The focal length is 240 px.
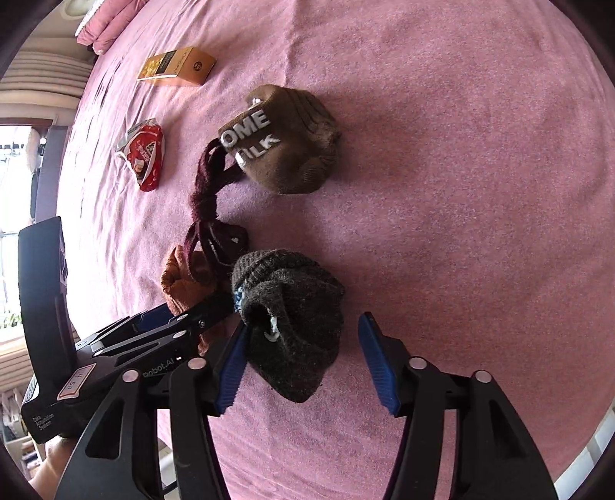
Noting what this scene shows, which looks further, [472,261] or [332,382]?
[332,382]

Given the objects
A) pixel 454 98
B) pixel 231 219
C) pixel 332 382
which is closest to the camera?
pixel 454 98

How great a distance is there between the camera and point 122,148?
19.1cm

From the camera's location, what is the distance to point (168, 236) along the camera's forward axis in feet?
0.663

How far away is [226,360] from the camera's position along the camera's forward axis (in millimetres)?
82

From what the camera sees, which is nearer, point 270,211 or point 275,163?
point 275,163

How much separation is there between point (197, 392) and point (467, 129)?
0.173 meters

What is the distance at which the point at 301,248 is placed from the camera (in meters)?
0.141

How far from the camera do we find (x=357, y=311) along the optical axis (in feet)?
0.425

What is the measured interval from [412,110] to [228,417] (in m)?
0.296

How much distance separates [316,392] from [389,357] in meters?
0.087

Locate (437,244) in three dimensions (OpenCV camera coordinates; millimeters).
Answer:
(69, -8, 109)

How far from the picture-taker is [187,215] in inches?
7.32

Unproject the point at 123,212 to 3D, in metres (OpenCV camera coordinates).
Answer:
(-0.254, -0.064, 0.251)

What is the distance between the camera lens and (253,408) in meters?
0.170

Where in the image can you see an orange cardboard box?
[176, 67]

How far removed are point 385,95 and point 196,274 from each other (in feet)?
0.535

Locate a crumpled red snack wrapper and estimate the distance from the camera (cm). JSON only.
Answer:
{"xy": [144, 154], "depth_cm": 19.0}

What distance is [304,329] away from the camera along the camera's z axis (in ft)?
0.347
